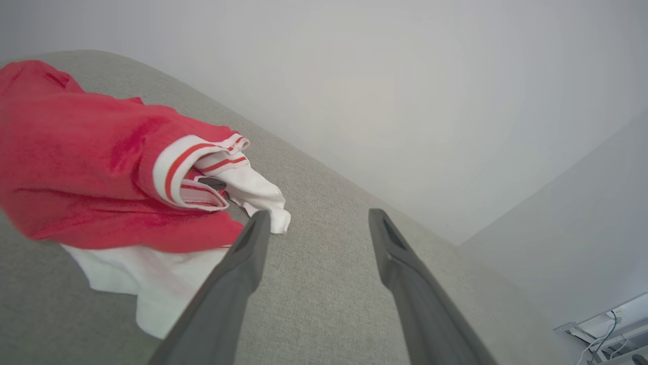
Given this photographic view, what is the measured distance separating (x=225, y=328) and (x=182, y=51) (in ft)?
2.079

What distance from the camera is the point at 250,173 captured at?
0.239 m

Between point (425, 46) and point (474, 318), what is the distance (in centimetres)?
50.9

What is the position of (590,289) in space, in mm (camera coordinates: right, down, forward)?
(1132, 411, 981)

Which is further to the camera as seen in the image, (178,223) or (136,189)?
(178,223)

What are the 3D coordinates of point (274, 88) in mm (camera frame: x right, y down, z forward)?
(-111, -237, 558)

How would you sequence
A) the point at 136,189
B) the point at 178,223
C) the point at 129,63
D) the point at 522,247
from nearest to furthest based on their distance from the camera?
1. the point at 136,189
2. the point at 178,223
3. the point at 129,63
4. the point at 522,247

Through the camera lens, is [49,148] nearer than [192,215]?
Yes

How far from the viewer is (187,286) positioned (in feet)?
0.580

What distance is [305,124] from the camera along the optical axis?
605 mm

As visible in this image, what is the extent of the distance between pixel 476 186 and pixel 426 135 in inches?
8.99

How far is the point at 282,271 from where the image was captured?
0.230 metres

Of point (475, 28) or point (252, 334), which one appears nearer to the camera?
point (252, 334)

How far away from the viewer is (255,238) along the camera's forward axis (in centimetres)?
8.8

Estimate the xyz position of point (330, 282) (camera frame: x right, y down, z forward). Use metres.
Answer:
(0.007, 0.091, 0.251)

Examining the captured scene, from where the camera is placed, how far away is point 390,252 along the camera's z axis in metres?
0.081

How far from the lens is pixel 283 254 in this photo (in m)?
0.245

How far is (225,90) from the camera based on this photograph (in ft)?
1.847

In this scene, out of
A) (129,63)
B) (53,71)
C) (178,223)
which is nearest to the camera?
(178,223)

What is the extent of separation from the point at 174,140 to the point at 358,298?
0.220m

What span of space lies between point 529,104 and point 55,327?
81.5 cm

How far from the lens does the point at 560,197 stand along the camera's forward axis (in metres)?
0.754

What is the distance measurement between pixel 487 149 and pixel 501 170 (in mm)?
84
